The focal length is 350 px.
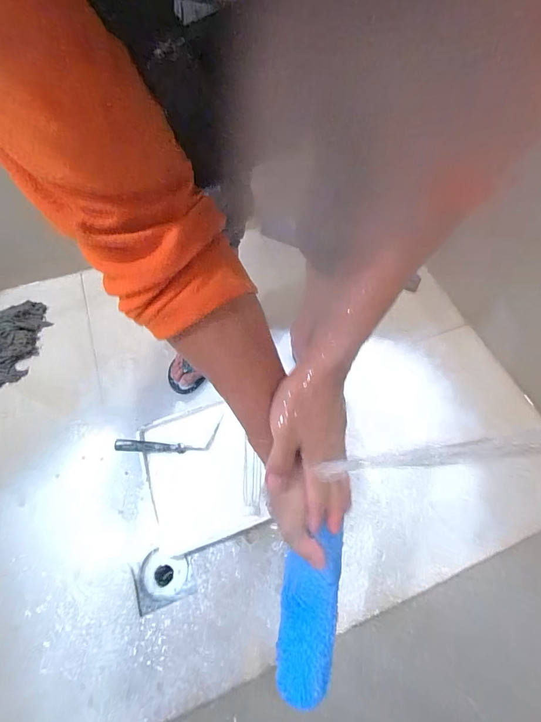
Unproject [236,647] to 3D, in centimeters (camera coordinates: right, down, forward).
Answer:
(-6.4, 54.4, 66.0)

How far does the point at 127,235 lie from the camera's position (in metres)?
0.23

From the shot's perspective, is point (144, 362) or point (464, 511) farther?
point (144, 362)

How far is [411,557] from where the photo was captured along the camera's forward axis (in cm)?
74.2

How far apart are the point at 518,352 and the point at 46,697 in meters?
1.24

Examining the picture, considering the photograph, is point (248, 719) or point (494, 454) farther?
point (494, 454)

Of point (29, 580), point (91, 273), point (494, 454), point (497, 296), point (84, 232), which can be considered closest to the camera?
point (84, 232)

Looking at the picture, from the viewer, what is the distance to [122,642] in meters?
0.67

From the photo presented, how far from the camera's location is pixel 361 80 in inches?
8.86

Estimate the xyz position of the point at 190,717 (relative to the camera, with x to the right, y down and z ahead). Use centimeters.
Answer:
(-14.0, 62.2, 60.6)

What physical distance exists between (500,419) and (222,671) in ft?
2.66

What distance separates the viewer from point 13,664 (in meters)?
0.65

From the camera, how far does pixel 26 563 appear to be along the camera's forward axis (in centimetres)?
71.9

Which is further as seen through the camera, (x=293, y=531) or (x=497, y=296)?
(x=497, y=296)

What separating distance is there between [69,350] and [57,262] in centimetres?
67.3

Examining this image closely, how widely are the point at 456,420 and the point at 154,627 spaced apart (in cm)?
82.1

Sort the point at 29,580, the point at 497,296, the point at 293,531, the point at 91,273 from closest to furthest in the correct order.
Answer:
the point at 293,531, the point at 29,580, the point at 497,296, the point at 91,273

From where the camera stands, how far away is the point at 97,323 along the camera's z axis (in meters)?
0.99

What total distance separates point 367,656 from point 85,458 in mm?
735

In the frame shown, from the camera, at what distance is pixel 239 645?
0.66m

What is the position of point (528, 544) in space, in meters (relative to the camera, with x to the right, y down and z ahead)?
(0.550, 0.390, 0.740)

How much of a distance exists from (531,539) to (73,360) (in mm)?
1176

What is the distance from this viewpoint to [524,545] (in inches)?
29.16
